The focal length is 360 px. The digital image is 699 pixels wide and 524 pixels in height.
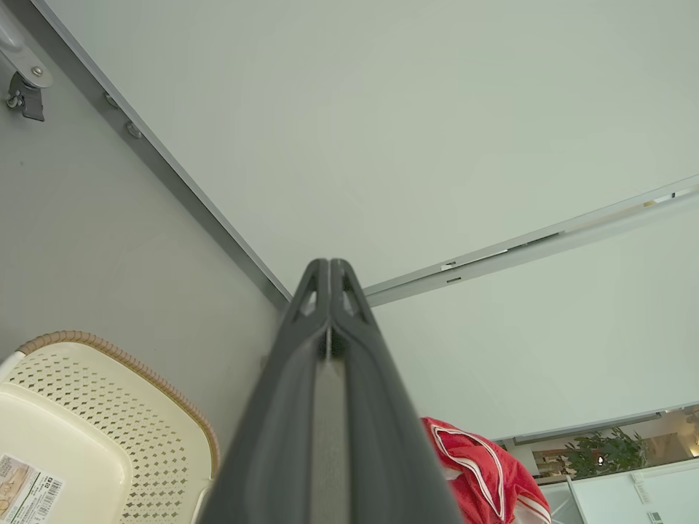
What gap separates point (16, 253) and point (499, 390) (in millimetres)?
1344

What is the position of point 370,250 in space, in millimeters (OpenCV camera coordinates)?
(50, -27, 852)

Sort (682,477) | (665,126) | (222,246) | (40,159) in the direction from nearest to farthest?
(40,159), (665,126), (222,246), (682,477)

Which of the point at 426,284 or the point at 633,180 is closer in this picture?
the point at 633,180

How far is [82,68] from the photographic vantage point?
62.4 cm

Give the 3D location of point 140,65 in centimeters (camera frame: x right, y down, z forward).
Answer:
(-35.6, -33.8, 56.6)

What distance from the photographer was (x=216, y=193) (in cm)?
74.0

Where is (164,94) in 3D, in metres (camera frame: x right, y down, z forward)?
(-0.330, -0.302, 0.599)

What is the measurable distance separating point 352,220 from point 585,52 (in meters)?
0.495

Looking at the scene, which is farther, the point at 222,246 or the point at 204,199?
the point at 222,246

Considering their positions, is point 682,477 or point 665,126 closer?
point 665,126

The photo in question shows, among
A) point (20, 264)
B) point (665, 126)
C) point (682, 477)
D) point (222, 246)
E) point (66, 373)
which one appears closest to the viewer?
point (66, 373)

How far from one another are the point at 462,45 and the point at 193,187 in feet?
1.861

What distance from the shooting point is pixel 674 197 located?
765 millimetres

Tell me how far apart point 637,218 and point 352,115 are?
65.2 centimetres

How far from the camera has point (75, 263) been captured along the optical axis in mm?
513

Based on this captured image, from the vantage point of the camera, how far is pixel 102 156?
0.614 meters

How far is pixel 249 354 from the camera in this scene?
2.738 feet

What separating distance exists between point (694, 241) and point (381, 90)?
796 millimetres

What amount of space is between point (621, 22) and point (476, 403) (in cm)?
116.5

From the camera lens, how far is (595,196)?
0.761 m

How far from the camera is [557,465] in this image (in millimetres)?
4461

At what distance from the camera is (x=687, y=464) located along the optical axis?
10.183 feet
